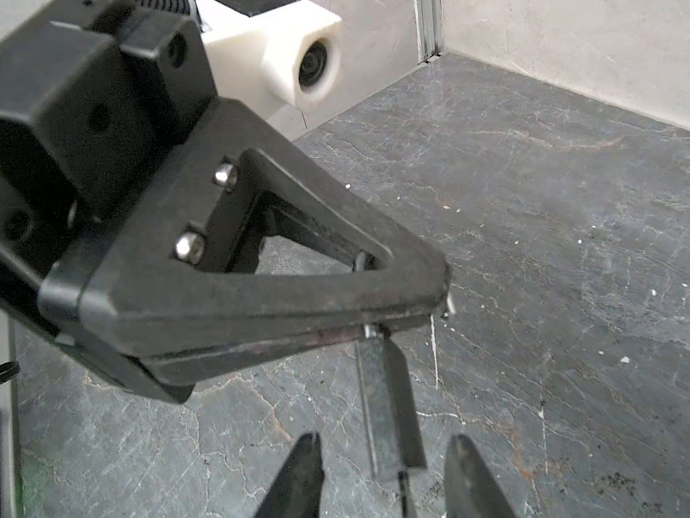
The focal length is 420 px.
The camera sees point (x=628, y=186) at a depth of 40.3 cm.
The camera depth at the padlock at (x=392, y=408) is 9.8 cm.
The range from the camera to point (x=172, y=68) is 10.1 cm.
The distance from the camera to point (x=21, y=430) is 40.3 cm.
